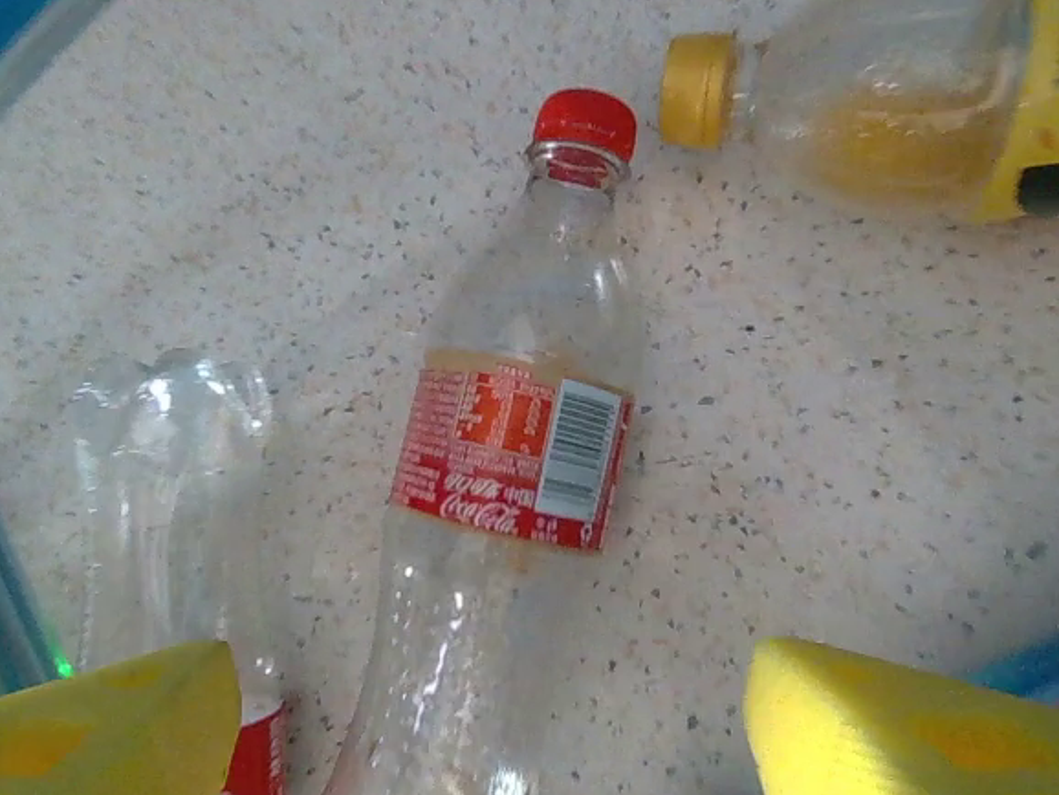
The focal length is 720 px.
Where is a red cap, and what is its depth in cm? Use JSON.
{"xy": [592, 118], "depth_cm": 20.2}
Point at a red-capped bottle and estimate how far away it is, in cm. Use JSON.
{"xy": [506, 473], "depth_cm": 17.7}
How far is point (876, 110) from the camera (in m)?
0.17
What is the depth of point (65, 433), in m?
0.30
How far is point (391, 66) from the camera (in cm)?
27.4
